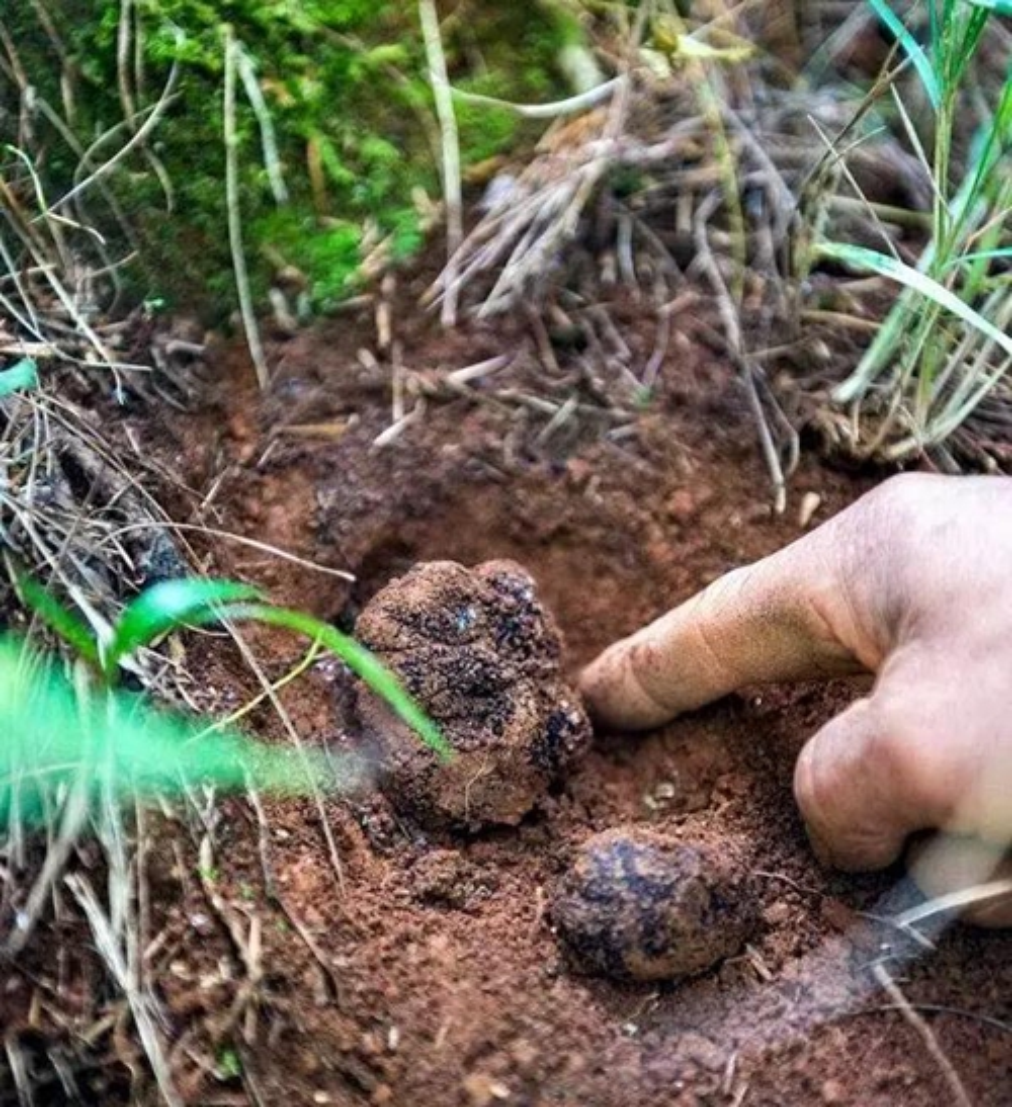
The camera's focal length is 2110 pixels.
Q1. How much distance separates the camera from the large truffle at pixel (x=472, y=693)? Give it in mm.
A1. 423 mm.

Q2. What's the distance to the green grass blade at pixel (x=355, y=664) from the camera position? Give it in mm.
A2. 360 mm.

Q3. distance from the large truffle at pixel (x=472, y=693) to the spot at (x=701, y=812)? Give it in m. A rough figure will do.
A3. 0.05 m.

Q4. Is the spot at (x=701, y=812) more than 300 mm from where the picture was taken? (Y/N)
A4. Y.

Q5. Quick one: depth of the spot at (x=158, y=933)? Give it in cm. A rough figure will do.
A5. 37 cm.

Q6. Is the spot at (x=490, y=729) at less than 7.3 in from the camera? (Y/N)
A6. N.

